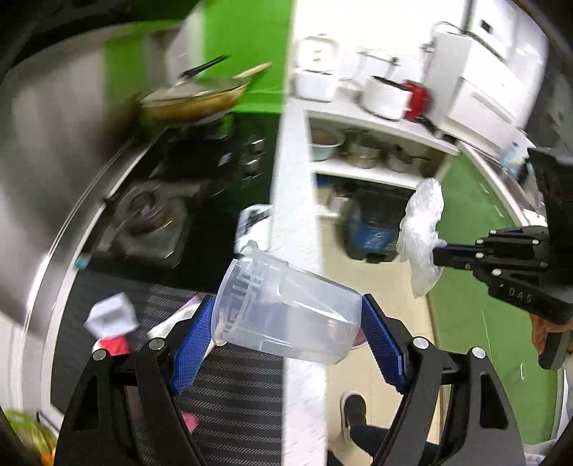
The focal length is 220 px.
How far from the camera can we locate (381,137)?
1.194 m

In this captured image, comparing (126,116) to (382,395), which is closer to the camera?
(126,116)

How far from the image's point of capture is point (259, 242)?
0.376m

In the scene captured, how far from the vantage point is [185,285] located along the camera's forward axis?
0.317 meters

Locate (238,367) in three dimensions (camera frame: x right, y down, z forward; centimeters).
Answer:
(-6.8, 16.9, 25.8)

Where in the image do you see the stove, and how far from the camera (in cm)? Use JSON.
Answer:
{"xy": [150, 212], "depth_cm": 35.1}

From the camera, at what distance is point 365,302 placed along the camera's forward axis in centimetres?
10.9

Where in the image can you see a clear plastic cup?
(272, 305)

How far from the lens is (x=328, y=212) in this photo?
1442 millimetres

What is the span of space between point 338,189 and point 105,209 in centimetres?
125.6

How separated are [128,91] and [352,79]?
1.113 meters

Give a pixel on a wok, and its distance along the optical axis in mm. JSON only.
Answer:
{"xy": [193, 97], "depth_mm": 411}

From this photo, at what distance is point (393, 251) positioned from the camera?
1.254m

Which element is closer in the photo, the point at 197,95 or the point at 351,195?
the point at 197,95

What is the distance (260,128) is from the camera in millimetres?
653

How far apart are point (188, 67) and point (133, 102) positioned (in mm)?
278

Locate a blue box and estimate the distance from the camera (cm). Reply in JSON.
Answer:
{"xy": [372, 233], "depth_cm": 112.2}

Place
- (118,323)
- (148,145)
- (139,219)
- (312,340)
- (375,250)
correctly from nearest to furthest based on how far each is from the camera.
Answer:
(312,340), (118,323), (139,219), (148,145), (375,250)

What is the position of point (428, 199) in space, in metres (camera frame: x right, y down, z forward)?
(0.132, -0.040, 0.174)

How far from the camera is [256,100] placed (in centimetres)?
81.0

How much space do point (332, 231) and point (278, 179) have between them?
1.026 m
